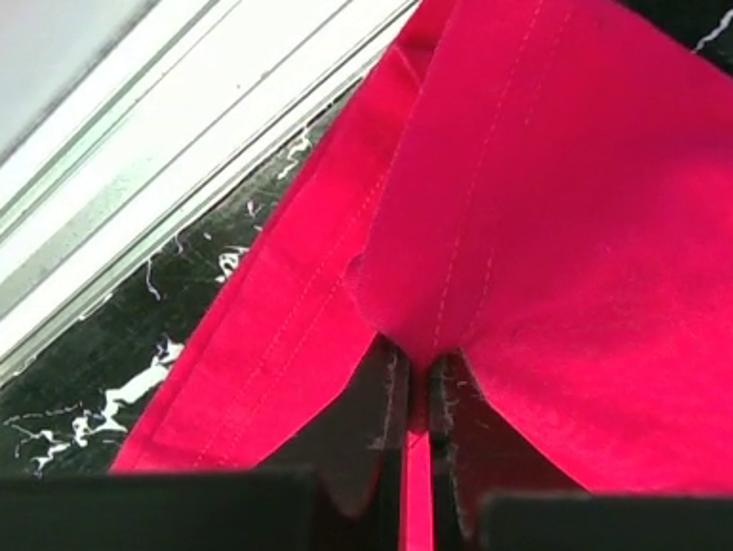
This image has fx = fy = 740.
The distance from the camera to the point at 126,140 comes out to 24.3 cm.
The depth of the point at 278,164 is 18.6 cm.
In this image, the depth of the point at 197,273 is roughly 20.5 cm.
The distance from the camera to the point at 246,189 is 19.1 cm.
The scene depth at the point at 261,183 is 18.9 cm.
